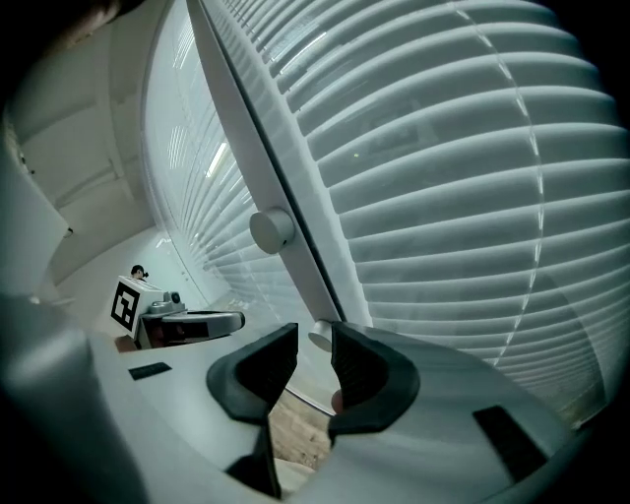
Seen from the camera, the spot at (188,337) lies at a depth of 13 cm.
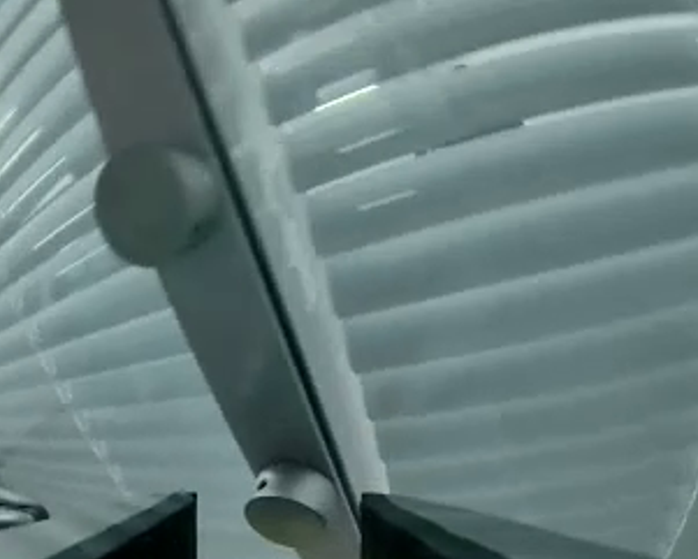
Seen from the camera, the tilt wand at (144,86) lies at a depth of 10 cm.
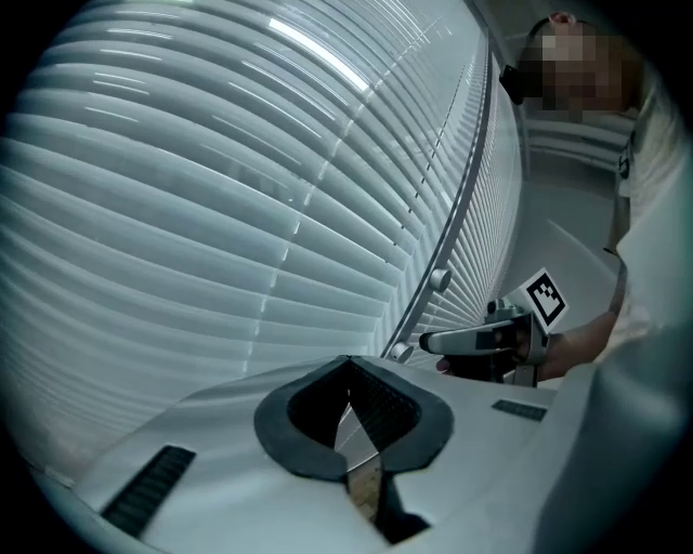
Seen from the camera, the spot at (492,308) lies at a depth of 19 cm.
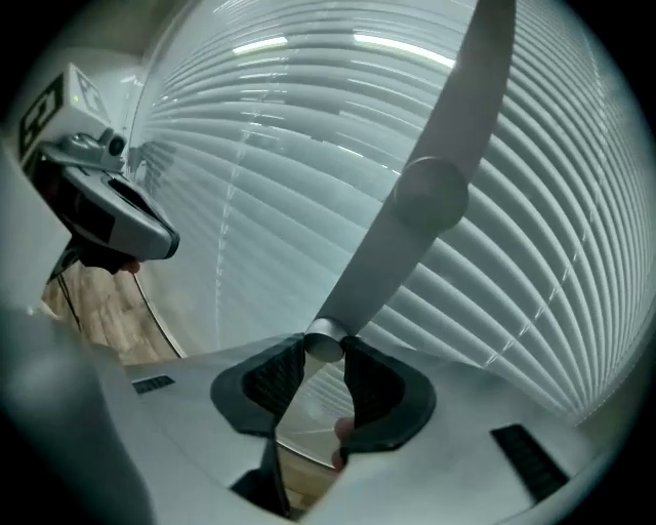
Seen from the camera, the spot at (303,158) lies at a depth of 12 cm.
